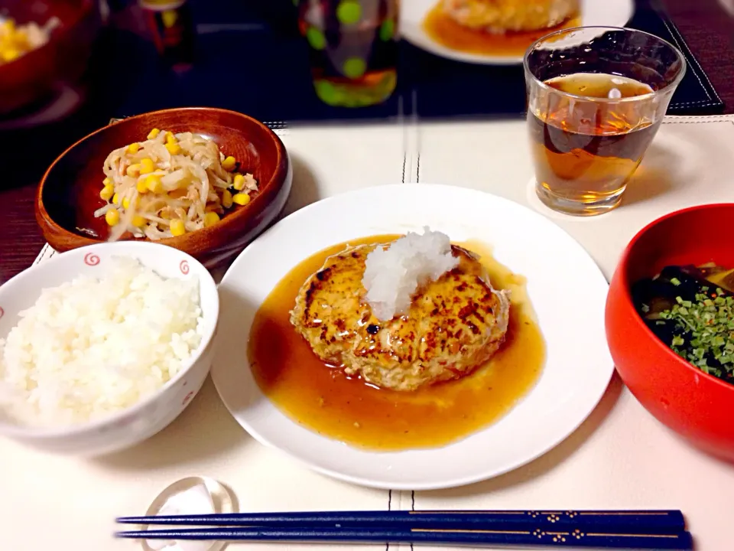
In camera coordinates, the blue chopstick located at <446, 518> has a depth of 32.9 centimetres.
The depth of the glass tumbler located at <595, 111> is 43.5 centimetres.
The glass tumbler located at <595, 111> and the blue chopstick located at <446, 518> sit about 23.6 centimetres from each other.
